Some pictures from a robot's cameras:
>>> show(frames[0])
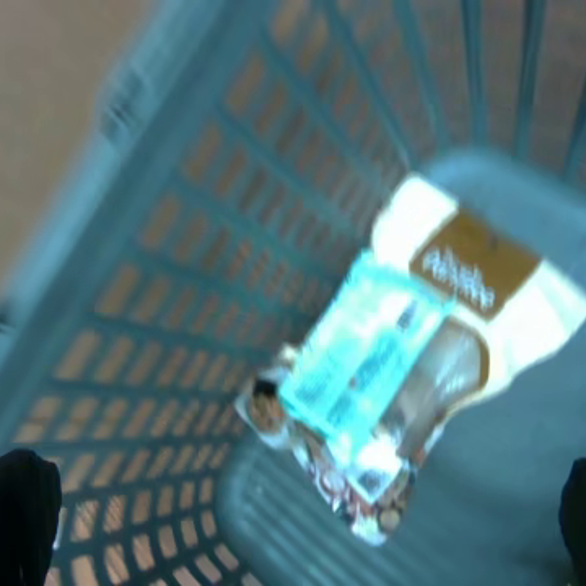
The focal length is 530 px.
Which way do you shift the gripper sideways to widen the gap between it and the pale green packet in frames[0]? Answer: left
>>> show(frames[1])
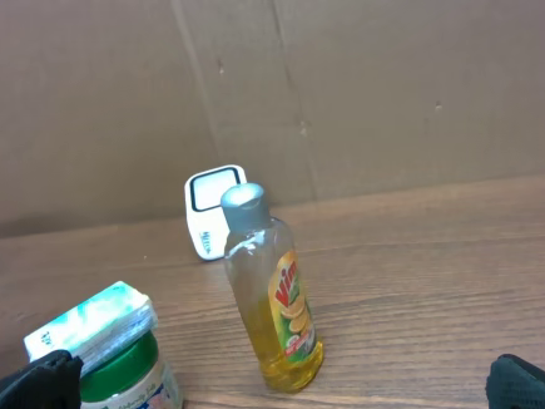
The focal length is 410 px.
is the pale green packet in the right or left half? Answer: left
